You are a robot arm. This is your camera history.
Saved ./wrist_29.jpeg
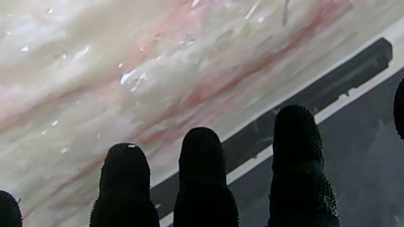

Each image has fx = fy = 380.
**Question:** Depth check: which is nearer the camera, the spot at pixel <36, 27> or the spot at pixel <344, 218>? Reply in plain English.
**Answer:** Going with the spot at pixel <36, 27>.

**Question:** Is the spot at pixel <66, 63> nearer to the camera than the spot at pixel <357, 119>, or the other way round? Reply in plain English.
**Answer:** The spot at pixel <66, 63> sits closer.

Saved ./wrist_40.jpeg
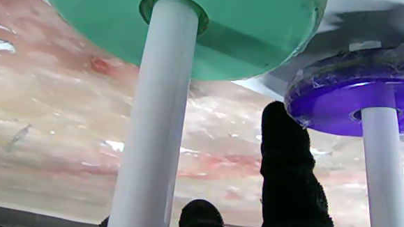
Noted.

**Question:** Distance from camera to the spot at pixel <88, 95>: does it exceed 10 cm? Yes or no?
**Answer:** Yes.

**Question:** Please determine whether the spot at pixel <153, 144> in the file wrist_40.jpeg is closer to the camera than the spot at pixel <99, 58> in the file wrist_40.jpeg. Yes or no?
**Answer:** Yes.

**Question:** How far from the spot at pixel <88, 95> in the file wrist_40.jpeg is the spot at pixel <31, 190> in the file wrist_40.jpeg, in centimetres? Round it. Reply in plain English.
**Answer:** approx 39 cm

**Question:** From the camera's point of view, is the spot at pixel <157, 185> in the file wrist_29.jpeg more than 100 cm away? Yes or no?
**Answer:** No.

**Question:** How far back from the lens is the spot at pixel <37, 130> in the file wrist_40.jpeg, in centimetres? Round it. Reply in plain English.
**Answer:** I'd say 27 cm.

